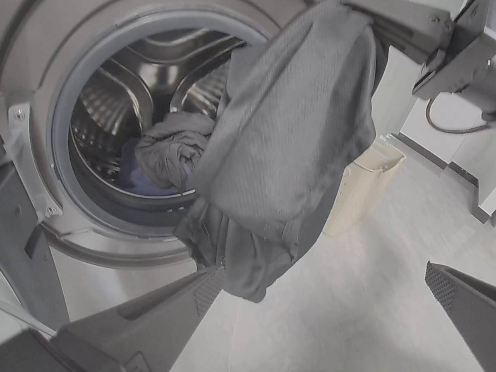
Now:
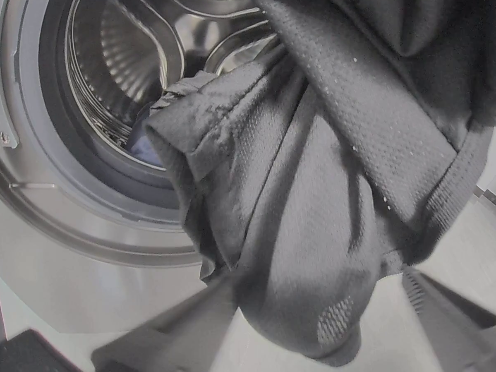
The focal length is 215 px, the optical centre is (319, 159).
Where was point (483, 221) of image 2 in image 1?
[446, 192]
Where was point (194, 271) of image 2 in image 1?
[189, 265]
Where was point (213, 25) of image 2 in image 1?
[173, 68]
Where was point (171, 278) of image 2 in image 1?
[174, 273]
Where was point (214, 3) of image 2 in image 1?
[170, 49]
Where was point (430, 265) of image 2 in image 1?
[390, 238]
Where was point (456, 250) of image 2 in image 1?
[416, 222]
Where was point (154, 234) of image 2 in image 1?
[159, 245]
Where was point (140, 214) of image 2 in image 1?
[150, 234]
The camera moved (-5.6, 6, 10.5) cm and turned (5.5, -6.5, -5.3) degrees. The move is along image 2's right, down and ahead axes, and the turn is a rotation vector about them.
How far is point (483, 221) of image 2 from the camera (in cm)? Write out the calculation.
Match in image 1: (446, 192)
Lens distortion: too large to triangulate
Depth ≈ 146.0 cm
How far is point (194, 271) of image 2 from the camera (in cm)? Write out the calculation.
Match in image 1: (189, 265)
Lens distortion: too large to triangulate
Depth ≈ 24.8 cm
